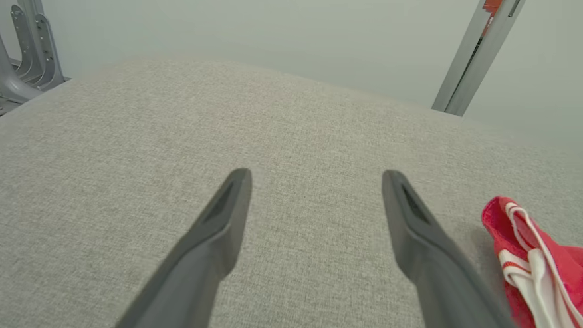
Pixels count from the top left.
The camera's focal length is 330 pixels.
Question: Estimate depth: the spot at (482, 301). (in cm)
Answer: roughly 6.0 cm

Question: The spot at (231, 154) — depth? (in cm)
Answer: roughly 27.0 cm

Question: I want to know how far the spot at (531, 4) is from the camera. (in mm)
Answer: roughly 561 mm

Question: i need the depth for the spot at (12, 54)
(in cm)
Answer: roughly 82.0 cm

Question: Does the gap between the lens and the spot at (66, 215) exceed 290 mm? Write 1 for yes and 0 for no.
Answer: 0

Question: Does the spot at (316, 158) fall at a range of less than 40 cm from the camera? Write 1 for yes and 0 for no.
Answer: 1

